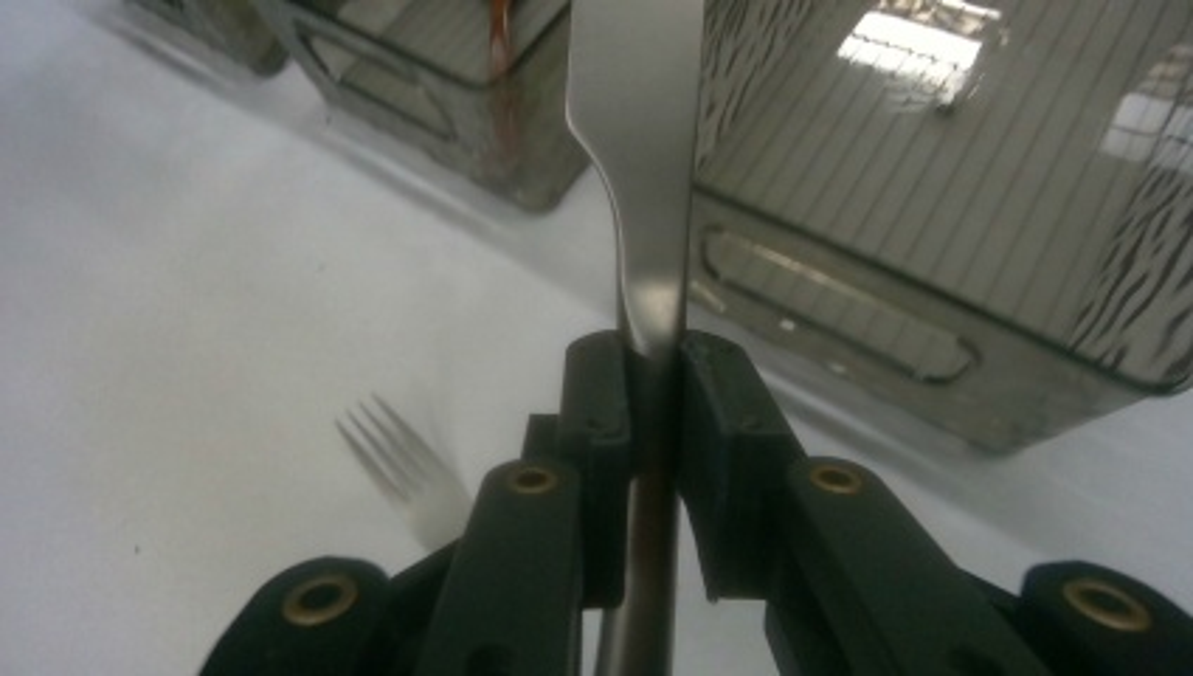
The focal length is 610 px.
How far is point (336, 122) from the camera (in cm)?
30.8
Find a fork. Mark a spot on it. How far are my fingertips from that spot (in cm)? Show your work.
Where the fingertips would meet: pixel (644, 374), depth ≈ 11.2 cm
Fork: pixel (412, 474), depth ≈ 23.1 cm
Forward = object depth - fingertip depth = 23.1 - 11.2 = 11.9 cm
Right of the fingertips ≈ -7.8 cm
Down from the fingertips ≈ 4.5 cm
Straight-line distance = √(forward² + right² + down²) = √(11.9² + (-7.8)² + 4.5²) = 14.9 cm
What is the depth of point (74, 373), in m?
0.272
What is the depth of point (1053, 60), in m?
0.261
